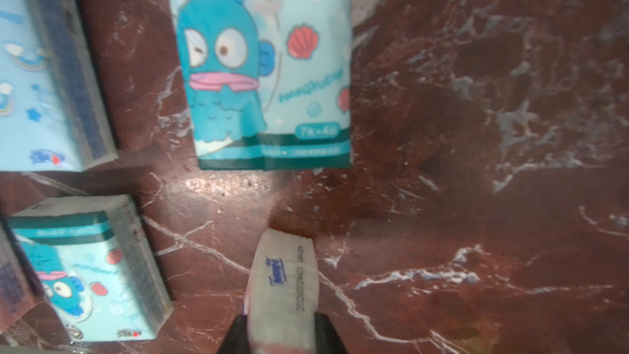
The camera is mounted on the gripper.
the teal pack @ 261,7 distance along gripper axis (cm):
1.9
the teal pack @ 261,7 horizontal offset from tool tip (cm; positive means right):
-0.6
